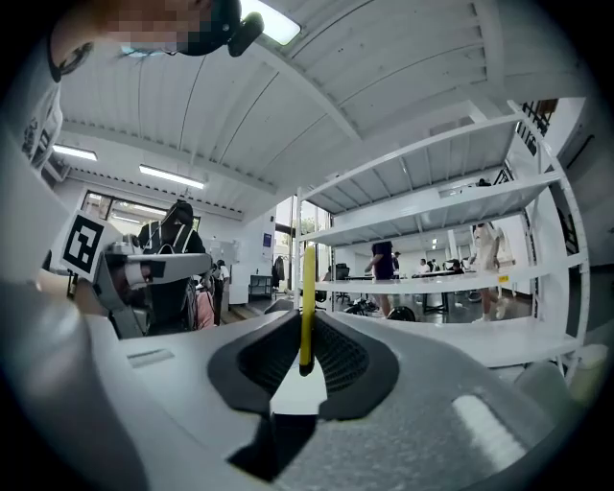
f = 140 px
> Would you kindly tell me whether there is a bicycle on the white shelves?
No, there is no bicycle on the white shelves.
> What's the straight distance from pixel x=269, y=227 over to the slim yellow stick at x=307, y=303 in m? Reply in plain English.
Looks like 4.80 meters.
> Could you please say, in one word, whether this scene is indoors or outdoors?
Indoors
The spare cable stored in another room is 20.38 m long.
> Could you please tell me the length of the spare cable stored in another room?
The spare cable is 20.38 m long.
> How much distance separates the camera from pixel x=240, y=141 in m? Reply in plain English.
Roughly 1.70 meters from the viewpoint.
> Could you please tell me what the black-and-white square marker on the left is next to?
A person wearing dark clothing
> Is pixel x=218, y=132 farther from the camera than the slim yellow stick at x=307, y=303? Write 1 for yes and 0 for no.
1
